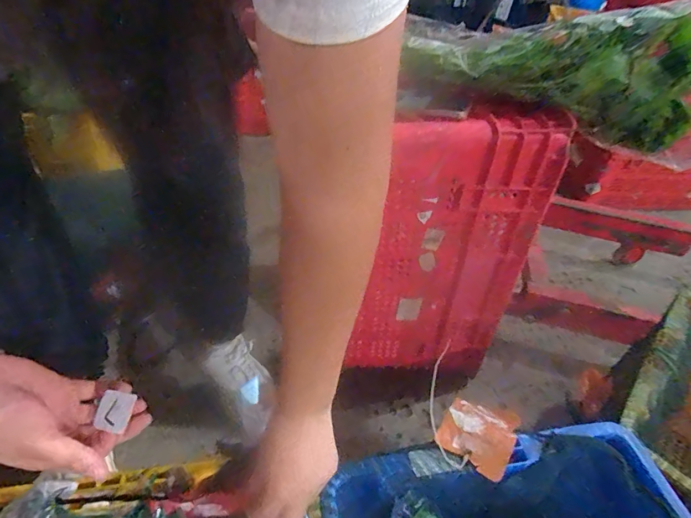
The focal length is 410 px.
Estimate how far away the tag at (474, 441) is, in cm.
47.7
